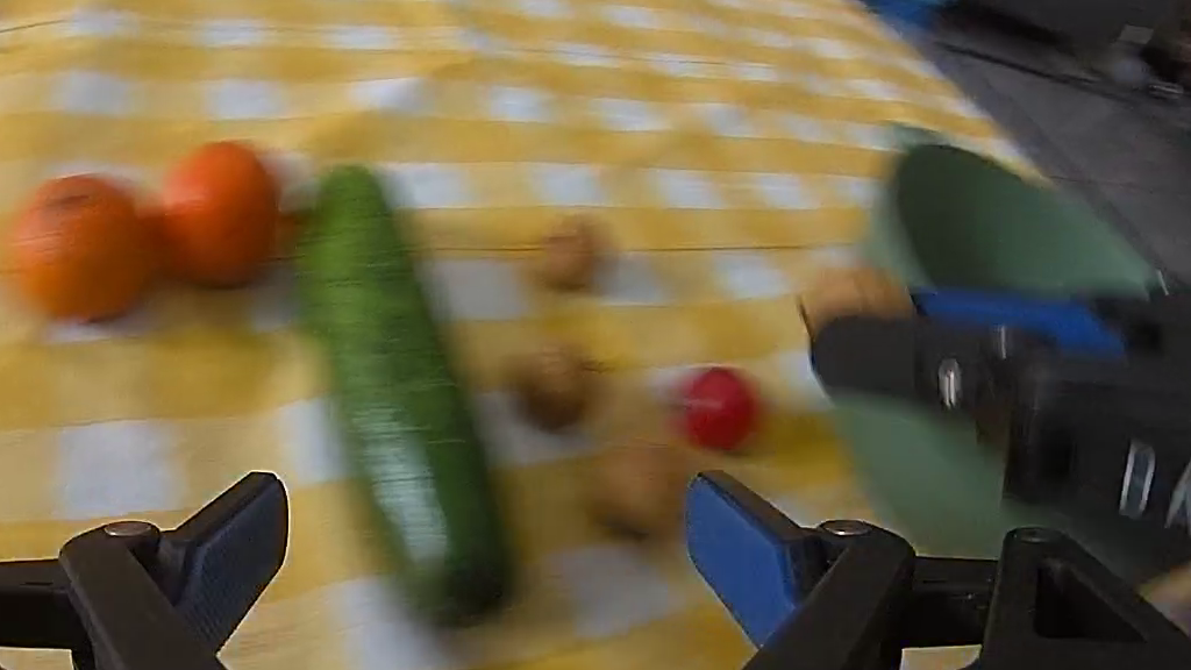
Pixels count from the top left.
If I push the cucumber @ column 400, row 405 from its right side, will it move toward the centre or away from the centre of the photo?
Away from the centre.

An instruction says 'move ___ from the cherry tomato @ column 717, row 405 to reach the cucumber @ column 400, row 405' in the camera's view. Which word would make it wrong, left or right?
Right.

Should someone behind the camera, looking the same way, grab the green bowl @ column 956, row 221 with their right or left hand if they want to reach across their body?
Left.

